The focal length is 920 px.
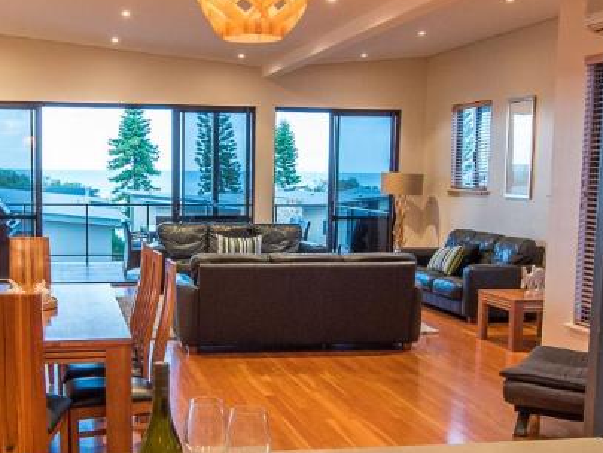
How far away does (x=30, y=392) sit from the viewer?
2.64 metres

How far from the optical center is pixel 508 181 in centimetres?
978

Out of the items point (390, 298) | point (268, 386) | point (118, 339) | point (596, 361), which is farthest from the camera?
point (390, 298)

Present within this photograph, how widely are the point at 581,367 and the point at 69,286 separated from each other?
9.60 ft

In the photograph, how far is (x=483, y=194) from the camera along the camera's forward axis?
10398mm

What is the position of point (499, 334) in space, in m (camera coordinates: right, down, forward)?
(1.74, 0.97, 8.28)

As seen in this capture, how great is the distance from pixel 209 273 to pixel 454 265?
3487mm

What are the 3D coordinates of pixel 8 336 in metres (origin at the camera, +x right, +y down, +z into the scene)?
(-0.87, 0.32, 2.63)

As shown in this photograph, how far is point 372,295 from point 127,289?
447 centimetres

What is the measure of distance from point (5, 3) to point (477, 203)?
5479 millimetres

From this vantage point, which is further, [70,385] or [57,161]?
[57,161]

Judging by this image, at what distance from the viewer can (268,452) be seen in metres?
1.44

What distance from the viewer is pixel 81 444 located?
185 inches

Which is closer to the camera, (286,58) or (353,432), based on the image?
(353,432)

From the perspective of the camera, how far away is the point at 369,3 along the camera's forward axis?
8025 mm

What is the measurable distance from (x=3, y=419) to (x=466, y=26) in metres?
7.70

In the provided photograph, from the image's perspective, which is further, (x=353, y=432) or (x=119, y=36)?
(x=119, y=36)

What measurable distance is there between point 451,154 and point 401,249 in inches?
51.2

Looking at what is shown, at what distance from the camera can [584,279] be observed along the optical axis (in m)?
6.77

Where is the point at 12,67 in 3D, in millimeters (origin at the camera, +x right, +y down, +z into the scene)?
(-3454, -1889, 10793)

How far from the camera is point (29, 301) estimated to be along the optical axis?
8.56 ft

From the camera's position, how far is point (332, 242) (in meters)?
12.4

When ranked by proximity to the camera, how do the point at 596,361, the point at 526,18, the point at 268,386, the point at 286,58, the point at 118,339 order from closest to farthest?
the point at 118,339, the point at 596,361, the point at 268,386, the point at 526,18, the point at 286,58
